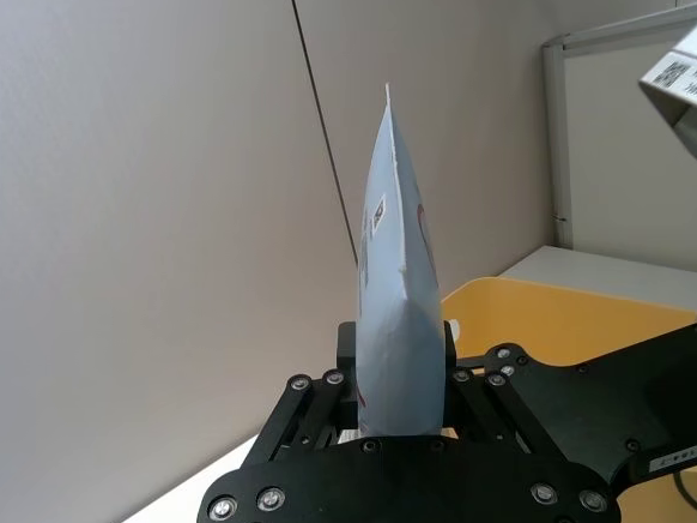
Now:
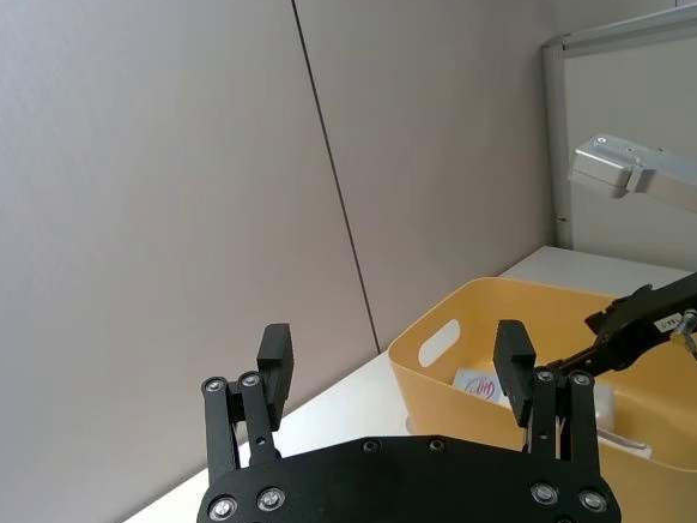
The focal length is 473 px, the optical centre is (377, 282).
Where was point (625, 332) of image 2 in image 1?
moved
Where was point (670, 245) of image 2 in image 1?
[669, 245]
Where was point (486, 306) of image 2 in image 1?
[485, 306]
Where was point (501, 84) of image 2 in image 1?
[501, 84]
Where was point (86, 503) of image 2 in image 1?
[86, 502]
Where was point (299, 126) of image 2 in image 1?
[299, 126]
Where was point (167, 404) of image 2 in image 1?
[166, 404]
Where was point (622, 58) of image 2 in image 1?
[622, 57]
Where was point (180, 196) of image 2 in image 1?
[180, 195]
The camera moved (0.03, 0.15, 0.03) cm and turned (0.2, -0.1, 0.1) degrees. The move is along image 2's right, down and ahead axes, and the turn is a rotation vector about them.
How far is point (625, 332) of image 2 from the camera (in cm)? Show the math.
Match in image 1: it moved, so can't triangulate
Estimated depth ≈ 35.7 cm
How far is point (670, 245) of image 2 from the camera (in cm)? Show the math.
Match in image 1: (669, 245)
Lens distortion: small
Corrected for the turn = (669, 245) rotated by (-0.2, 0.1, -0.1) degrees = (670, 246)
Disparity in y = 246 − 245 = 1 px, too small to triangulate
Estimated depth ≈ 79.2 cm
